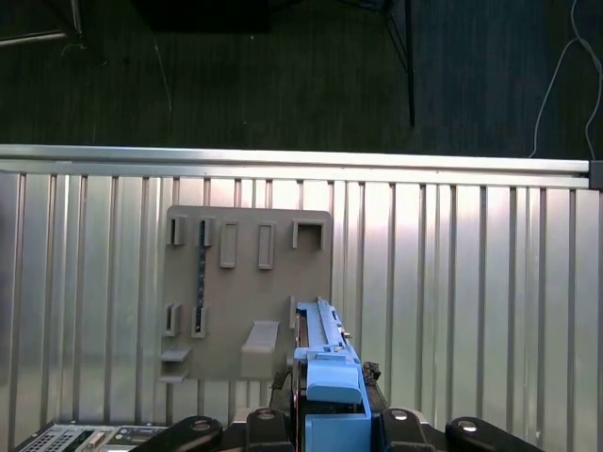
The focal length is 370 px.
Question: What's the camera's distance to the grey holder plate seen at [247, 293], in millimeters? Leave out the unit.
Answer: 462

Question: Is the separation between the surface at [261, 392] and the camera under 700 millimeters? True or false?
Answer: true

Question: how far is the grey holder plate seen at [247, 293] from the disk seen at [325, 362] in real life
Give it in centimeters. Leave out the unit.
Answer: 33.9

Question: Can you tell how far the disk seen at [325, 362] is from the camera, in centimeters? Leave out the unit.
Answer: 13.4

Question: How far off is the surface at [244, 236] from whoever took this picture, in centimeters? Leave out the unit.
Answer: 46.2

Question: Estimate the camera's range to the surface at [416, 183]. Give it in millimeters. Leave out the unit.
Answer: 481

